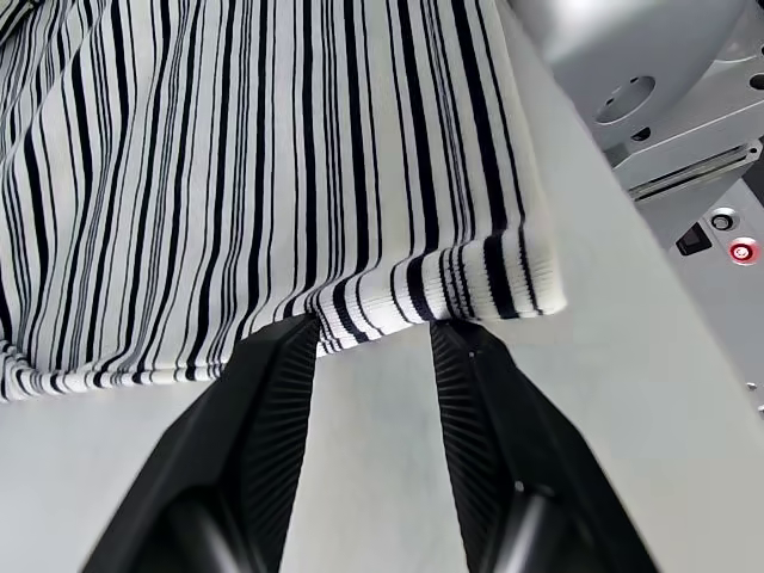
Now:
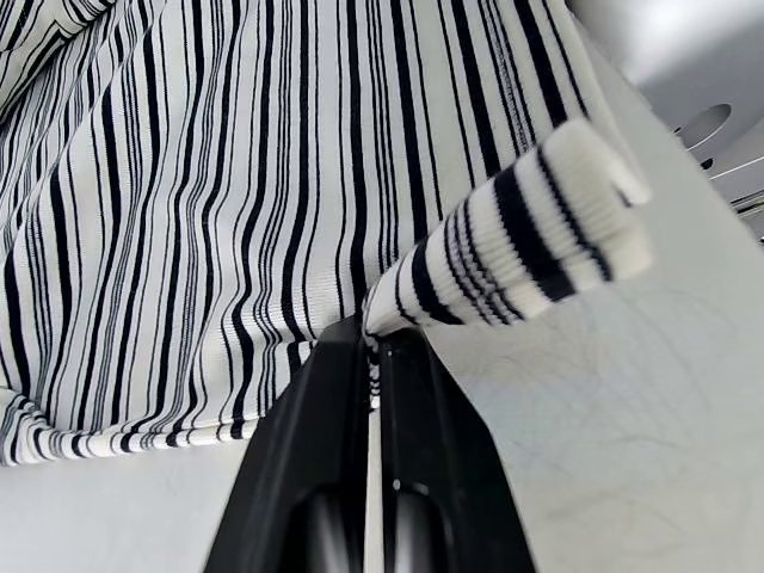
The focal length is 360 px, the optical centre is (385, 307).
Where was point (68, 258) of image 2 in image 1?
[43, 214]
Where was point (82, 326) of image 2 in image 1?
[59, 278]
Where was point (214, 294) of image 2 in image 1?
[178, 252]
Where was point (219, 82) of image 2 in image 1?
[180, 46]
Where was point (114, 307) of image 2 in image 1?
[87, 261]
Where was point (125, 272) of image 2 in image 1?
[98, 229]
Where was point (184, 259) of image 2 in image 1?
[150, 217]
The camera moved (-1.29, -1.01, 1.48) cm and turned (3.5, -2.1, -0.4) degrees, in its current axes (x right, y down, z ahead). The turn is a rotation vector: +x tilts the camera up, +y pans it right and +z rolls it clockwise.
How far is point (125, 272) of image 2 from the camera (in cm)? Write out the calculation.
Same point in image 1: (98, 229)
Lens distortion: small
Without the rotation = (98, 229) rotated by (-3.5, 2.1, 0.4) degrees = (122, 252)
Shift in y = 252 - 272 = -20 px
Pixels from centre = 252 - 307 = -55 px
Depth = (focal length * move down - pixels from centre * move ahead) / shift = (360 * (-1.01) - (-55) * 1.48) / (-20) = (-363.6 - (-81.4)) / (-20) = -282.2 / (-20) = 14.1 cm
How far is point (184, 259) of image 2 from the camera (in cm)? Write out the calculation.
Same point in image 1: (150, 217)
Lens distortion: small
Without the rotation = (150, 217) rotated by (-3.5, 2.1, 0.4) degrees = (172, 240)
Shift in y = 240 - 259 = -19 px
Pixels from centre = 240 - 307 = -67 px
Depth = (focal length * move down - pixels from centre * move ahead) / shift = (360 * (-1.01) - (-67) * 1.48) / (-19) = (-363.6 - (-99.16)) / (-19) = -264.44 / (-19) = 13.9 cm
